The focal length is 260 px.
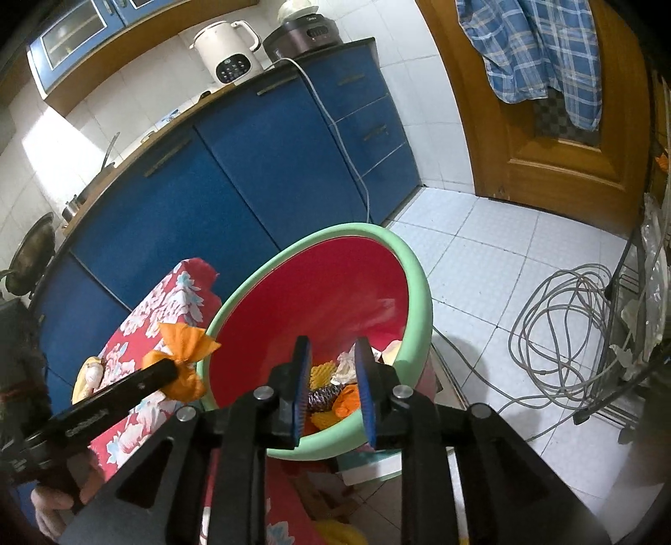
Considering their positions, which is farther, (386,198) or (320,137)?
(386,198)

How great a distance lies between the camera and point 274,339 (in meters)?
0.354

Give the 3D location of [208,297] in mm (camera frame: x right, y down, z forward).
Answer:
(-222, 35, 417)

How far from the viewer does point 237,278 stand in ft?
2.459

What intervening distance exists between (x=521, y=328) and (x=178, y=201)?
0.995m

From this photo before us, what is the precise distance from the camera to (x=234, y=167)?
0.630 m

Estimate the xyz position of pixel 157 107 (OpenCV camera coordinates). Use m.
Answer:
(-0.762, -0.737, 0.732)

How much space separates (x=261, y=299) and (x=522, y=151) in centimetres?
95.7

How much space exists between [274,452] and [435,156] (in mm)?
1196

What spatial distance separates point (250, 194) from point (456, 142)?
83.4 cm

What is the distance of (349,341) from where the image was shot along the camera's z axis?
0.433 m

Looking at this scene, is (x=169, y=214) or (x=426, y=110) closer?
(x=169, y=214)

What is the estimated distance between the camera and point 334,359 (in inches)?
17.14

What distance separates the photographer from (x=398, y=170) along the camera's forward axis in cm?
104.4

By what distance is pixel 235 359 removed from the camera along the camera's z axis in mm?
291

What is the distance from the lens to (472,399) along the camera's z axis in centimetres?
53.2

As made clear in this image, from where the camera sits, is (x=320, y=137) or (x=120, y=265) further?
(x=320, y=137)
